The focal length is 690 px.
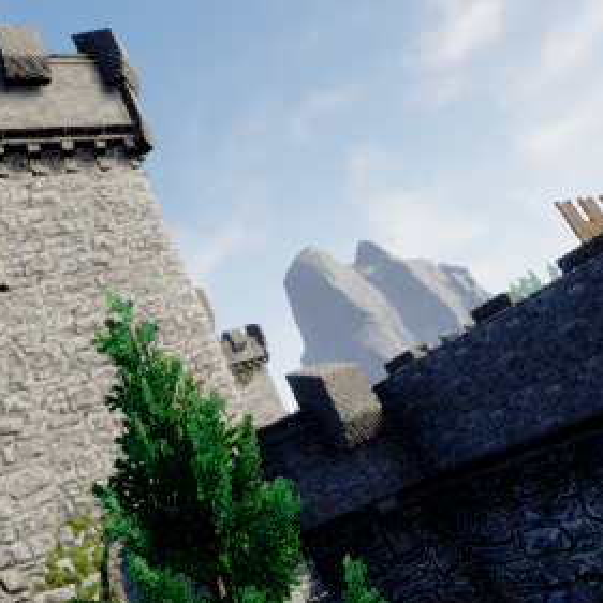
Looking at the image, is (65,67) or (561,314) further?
(65,67)

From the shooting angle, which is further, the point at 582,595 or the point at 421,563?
the point at 421,563

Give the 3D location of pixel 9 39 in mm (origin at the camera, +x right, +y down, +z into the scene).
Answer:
(-8084, -7291, 17577)

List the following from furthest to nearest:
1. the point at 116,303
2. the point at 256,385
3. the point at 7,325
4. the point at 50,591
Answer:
the point at 256,385 → the point at 7,325 → the point at 50,591 → the point at 116,303

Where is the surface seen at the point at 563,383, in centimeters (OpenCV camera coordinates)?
(501, 158, 1516)

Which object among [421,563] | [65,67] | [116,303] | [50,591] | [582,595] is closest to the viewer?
[116,303]

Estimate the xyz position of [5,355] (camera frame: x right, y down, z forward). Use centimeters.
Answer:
(-665, 121, 1447)

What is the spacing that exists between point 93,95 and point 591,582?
55.9 ft

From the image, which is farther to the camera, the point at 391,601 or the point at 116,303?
the point at 391,601

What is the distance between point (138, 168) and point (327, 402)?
849 centimetres

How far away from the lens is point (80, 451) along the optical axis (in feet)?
47.6

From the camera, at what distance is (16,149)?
55.7 ft

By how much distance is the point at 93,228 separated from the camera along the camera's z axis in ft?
57.0

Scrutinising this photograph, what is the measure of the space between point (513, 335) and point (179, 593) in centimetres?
1128

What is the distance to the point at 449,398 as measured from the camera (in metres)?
17.2

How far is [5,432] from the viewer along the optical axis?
45.0ft

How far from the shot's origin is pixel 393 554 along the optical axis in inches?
669

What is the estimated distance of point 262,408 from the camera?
190 feet

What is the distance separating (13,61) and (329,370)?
11780 millimetres

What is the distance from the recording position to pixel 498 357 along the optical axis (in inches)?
633

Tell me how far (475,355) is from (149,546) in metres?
11.4

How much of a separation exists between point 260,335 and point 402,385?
42.5 m

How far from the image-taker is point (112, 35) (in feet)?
65.1
